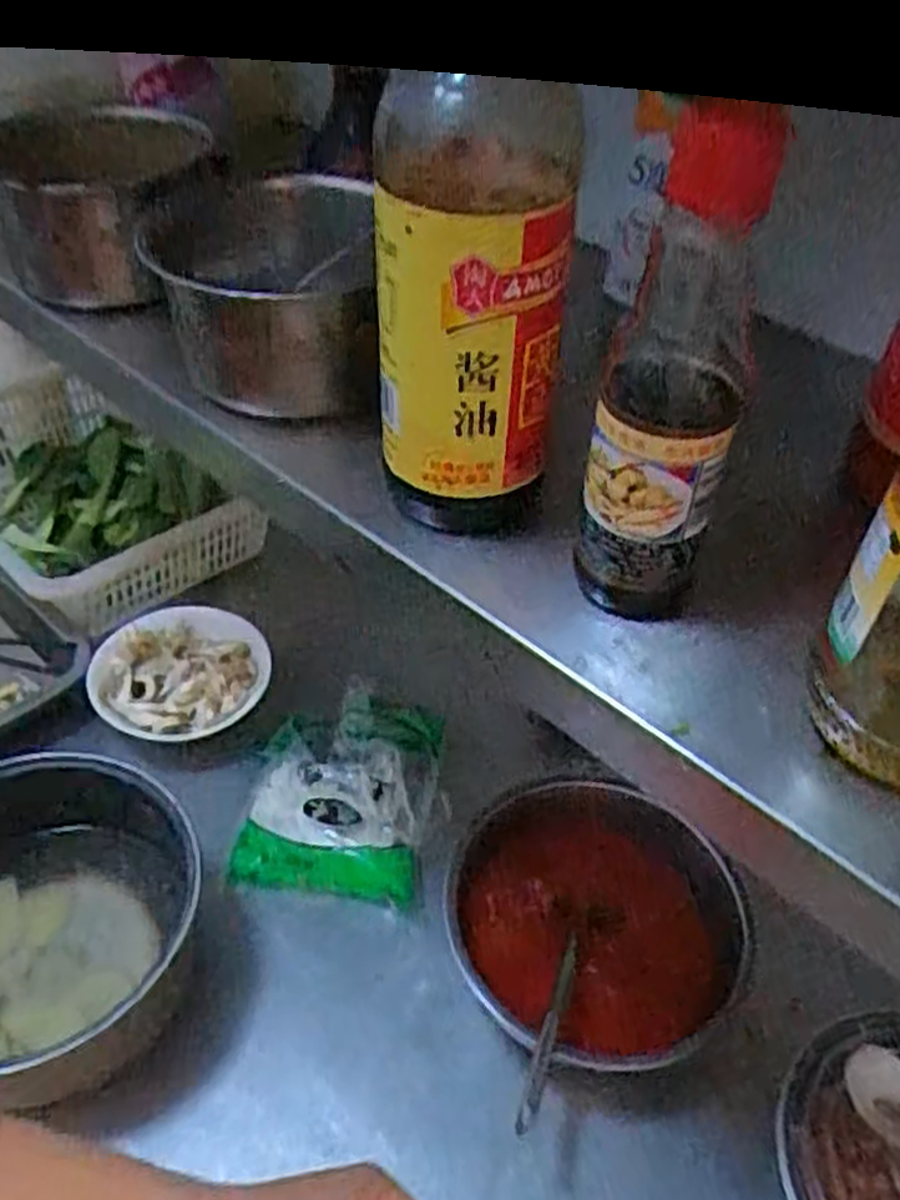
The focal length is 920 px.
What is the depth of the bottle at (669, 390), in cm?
31.0
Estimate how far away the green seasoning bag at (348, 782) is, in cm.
71.9
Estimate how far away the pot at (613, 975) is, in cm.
64.7
